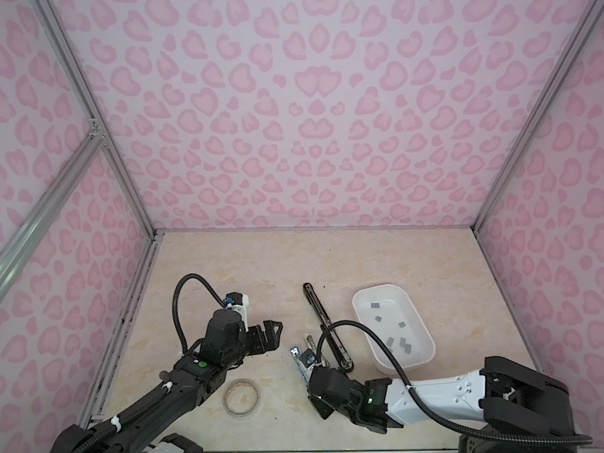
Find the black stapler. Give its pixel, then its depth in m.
(308, 289), 1.039 m
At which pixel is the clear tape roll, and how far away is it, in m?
(241, 398), 0.860 m
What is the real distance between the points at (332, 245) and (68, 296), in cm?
78.5
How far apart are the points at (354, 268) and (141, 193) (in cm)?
75.2
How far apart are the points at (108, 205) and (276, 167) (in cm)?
52.0
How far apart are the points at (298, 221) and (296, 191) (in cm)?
12.8
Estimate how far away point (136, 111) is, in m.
0.936
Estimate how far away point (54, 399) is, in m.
0.799
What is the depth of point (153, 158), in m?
1.044
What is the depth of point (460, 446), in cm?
68.0
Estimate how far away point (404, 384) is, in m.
0.575
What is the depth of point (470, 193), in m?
1.157
